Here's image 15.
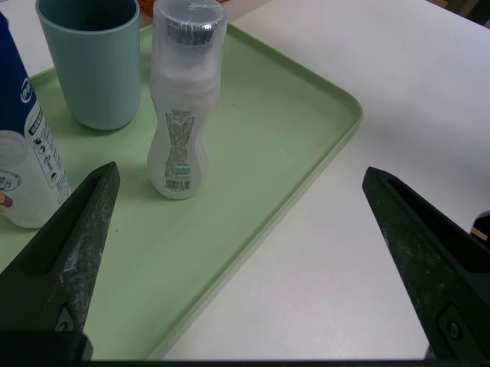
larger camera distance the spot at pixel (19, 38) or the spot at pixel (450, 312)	the spot at pixel (19, 38)
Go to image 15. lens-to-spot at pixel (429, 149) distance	37.7 centimetres
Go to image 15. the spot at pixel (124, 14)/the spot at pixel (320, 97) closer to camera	the spot at pixel (124, 14)
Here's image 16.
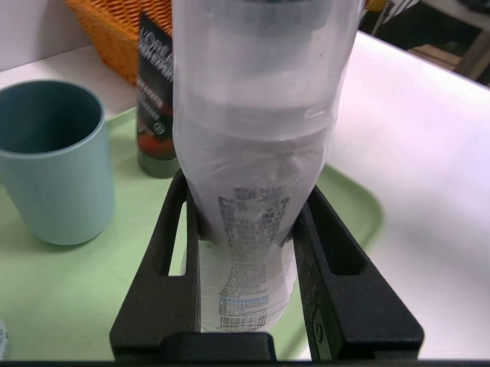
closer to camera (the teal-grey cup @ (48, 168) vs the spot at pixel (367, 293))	the spot at pixel (367, 293)
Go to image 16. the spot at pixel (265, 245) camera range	13.4 centimetres
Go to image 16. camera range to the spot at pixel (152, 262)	10.7 centimetres
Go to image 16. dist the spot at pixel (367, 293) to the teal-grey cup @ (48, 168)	16.5 centimetres
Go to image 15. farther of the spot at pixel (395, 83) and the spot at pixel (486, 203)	the spot at pixel (395, 83)
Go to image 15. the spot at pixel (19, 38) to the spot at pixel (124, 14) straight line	19.3 centimetres
